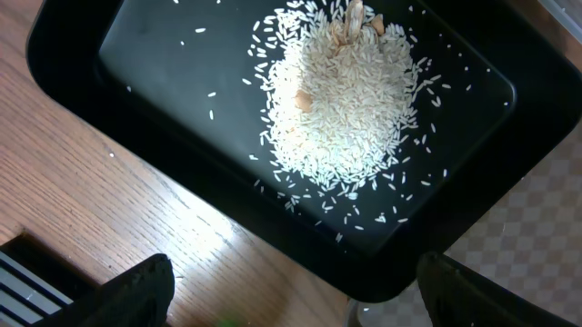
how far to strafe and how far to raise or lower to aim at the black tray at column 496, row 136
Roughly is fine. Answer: Shift it 14 cm right and 0 cm up.
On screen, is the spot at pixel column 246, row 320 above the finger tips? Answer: No.
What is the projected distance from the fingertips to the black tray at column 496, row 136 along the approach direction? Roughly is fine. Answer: Approximately 12 cm.
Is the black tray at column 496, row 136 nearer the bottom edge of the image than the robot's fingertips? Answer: No.
